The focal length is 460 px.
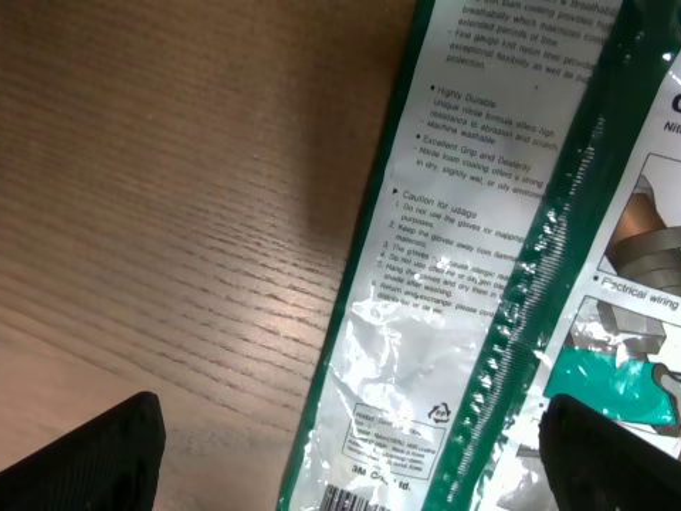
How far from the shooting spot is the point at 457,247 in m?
0.150

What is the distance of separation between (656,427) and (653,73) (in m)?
0.115

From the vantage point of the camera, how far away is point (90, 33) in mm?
157

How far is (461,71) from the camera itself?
0.137 m

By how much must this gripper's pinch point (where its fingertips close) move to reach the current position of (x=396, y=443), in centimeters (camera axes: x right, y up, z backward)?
(2.0, -3.5, -7.3)

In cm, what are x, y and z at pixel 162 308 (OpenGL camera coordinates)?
(-6.8, -2.0, -17.8)

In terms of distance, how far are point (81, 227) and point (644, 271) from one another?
19.6 centimetres

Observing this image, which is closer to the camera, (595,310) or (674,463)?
(674,463)

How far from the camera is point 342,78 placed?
151mm

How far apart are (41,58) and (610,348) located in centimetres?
21.8

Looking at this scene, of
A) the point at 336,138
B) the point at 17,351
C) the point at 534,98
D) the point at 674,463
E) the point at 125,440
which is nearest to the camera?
the point at 674,463

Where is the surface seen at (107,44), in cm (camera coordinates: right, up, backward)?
(-8.0, 7.2, -15.8)

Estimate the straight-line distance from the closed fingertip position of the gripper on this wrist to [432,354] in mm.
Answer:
72

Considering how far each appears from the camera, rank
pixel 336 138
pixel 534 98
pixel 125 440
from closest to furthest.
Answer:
pixel 125 440, pixel 534 98, pixel 336 138

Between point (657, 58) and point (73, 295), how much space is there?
0.214 m

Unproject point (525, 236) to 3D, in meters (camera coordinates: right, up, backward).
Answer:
(0.059, 0.006, -0.145)

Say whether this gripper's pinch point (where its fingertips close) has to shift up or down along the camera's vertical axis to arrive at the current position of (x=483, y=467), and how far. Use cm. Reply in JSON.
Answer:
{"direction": "down", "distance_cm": 4.3}

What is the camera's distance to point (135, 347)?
18.4cm

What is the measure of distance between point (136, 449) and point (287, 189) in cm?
9.6

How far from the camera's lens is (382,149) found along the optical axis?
147 mm

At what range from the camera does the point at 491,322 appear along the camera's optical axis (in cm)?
15.4

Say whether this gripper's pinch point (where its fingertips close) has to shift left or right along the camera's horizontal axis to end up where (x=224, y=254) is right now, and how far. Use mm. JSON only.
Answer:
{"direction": "left", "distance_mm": 43}

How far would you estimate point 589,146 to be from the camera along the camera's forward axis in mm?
136

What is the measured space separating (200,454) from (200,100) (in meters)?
0.141

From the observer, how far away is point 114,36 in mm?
157

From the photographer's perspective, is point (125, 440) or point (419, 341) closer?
point (125, 440)
